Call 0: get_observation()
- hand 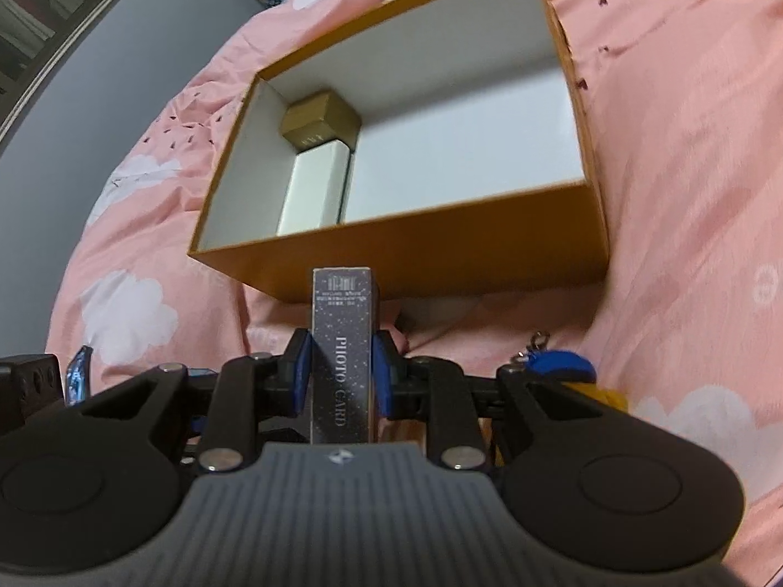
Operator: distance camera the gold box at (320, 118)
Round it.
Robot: The camera sees the gold box at (320, 118) at a depth of 39cm.
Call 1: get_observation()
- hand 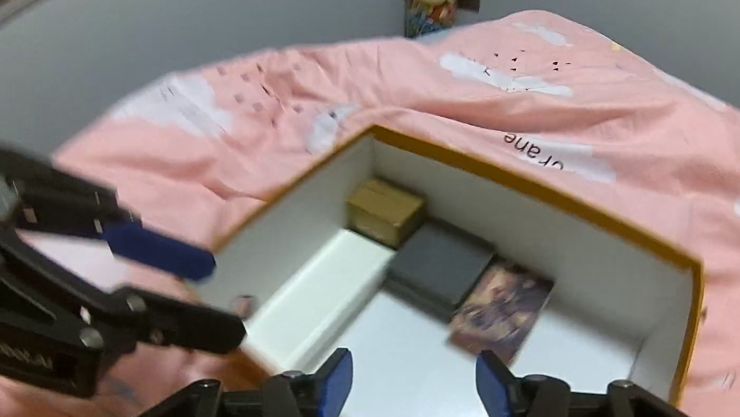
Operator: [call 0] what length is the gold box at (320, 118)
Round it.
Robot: Measured along its longest side, the gold box at (320, 118) is about 9cm.
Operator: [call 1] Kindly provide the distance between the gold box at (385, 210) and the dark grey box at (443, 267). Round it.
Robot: The estimated distance from the dark grey box at (443, 267) to the gold box at (385, 210) is 7cm.
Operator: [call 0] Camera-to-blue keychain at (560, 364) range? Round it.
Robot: Relative to the camera, the blue keychain at (560, 364) sits at a depth of 18cm.
